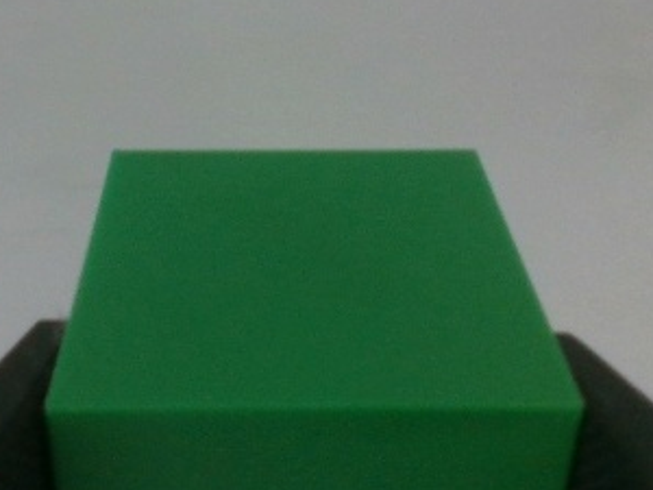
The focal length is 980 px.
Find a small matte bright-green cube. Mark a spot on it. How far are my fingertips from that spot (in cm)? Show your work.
Where the fingertips would meet: at (292, 408), depth ≈ 11.9 cm
Small matte bright-green cube: at (312, 377), depth ≈ 9.3 cm
Ahead = object depth - fingertip depth = 9.3 - 11.9 = -2.6 cm
Right of the fingertips ≈ 0.0 cm
Down from the fingertips ≈ -1.0 cm
Total distance = sqrt(ahead^2 + right^2 + down^2) = sqrt((-2.6)^2 + 0.0^2 + (-1.0)^2) = 2.8 cm
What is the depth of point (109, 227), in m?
0.12
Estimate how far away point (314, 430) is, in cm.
9.1
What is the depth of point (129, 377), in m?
0.09
